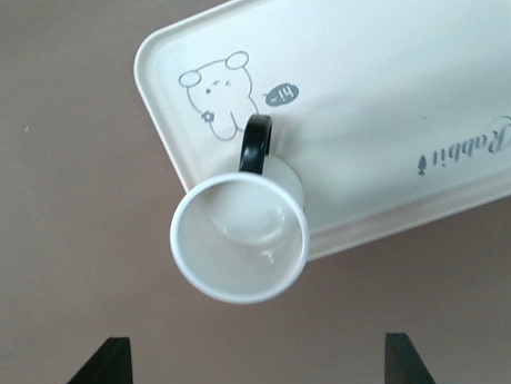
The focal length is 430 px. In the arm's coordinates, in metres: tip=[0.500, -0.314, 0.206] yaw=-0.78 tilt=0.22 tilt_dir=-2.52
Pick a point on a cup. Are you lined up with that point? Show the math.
Cup: at (240, 238)
Spot straight below the gripper: (282, 191)
Error right in the picture ≈ -0.041 m
Error up in the picture ≈ -0.056 m
Picture right, in the arm's axes = (cos(yaw), sin(yaw)) = (cos(-0.78), sin(-0.78)) = (0.711, -0.703)
Picture up, in the arm's axes = (-sin(yaw), cos(yaw)) = (0.703, 0.711)
Move = error right × picture right + error up × picture up = -0.041 × (0.711, -0.703) + (-0.056) × (0.703, 0.711) = (-0.069, -0.011) m
Target = tip + move = (0.500, -0.314) + (-0.069, -0.011) = (0.431, -0.325) m
Length of the move = √((-0.069)² + (-0.011)²) = 0.070 m
Lined up (within 0.02 m)? 0.070 ≥ 0.02, so no
